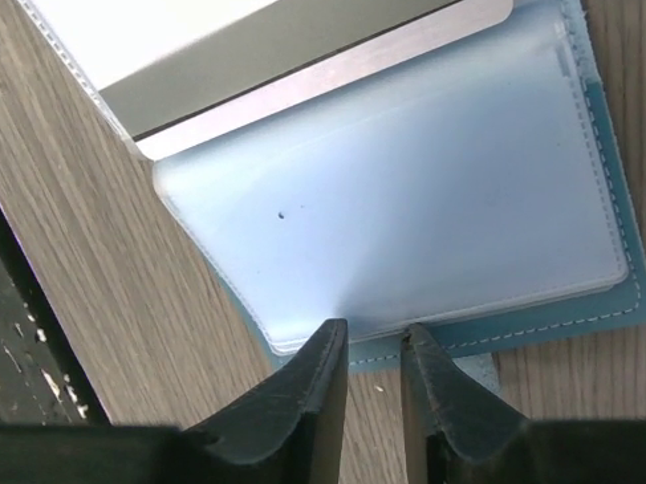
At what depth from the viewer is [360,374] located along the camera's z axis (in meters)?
0.165

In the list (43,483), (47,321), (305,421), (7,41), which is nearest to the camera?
(43,483)

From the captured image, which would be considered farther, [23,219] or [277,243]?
[23,219]

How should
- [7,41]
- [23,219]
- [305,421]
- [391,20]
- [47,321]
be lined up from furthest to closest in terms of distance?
[47,321], [23,219], [7,41], [391,20], [305,421]

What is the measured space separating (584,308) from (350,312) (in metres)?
0.056

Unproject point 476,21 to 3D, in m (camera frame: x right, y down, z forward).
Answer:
(0.027, -0.039, 0.100)

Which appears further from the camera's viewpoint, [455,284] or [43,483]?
[455,284]

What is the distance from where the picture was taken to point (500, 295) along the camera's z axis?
0.129 m

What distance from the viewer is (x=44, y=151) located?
16.6 cm

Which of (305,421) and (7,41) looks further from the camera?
(7,41)

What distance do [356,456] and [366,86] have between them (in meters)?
0.122

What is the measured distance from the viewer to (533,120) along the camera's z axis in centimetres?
10.9

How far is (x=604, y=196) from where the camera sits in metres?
0.113

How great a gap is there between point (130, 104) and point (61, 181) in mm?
54

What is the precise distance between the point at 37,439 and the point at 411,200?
0.320 feet

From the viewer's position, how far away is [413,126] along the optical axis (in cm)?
11.5

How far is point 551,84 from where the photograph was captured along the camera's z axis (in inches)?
4.13

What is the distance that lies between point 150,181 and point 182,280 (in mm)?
31

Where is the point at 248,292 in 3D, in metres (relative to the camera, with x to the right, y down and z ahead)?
(-0.018, 0.013, 0.150)

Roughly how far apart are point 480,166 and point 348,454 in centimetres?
11.1

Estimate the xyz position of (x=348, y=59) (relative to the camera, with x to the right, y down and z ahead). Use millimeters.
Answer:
(5, -34, 110)

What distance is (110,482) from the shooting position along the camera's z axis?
0.033 m

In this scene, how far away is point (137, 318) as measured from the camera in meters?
0.185
